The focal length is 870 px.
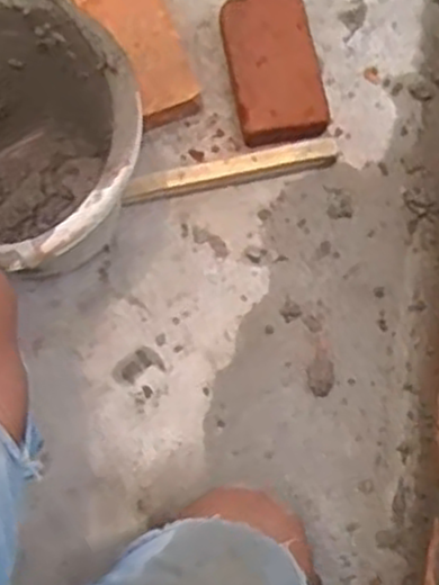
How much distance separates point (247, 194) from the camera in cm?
91.1

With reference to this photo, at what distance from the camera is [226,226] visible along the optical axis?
0.904 m

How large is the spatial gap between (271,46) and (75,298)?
0.337 meters

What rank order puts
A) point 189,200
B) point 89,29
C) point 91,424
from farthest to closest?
point 189,200, point 91,424, point 89,29

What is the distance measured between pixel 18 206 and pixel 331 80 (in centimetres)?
36.5

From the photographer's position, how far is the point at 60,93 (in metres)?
0.877

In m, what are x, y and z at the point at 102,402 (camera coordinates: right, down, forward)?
(-0.111, 0.105, 0.829)

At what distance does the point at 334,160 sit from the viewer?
0.918 m

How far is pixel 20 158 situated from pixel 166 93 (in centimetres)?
16.1

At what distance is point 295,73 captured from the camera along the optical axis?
0.931 meters

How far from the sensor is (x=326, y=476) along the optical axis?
2.656ft

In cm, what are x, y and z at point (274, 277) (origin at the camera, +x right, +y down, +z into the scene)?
(5.5, -1.5, 88.1)

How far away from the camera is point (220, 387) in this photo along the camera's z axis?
32.94 inches

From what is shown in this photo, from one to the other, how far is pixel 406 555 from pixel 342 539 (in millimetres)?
60

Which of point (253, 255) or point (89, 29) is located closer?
point (89, 29)

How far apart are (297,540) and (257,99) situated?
1.506 feet

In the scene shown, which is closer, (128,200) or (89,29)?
(89,29)

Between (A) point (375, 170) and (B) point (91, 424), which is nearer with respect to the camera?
(B) point (91, 424)

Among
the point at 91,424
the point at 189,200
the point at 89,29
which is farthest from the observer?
the point at 189,200

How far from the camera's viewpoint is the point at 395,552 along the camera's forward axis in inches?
31.08

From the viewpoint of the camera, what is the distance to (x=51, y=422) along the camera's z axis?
81.9 centimetres

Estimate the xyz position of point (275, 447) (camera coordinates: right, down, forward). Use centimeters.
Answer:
(5.3, 14.6, 82.0)

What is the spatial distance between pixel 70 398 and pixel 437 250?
15.37 inches
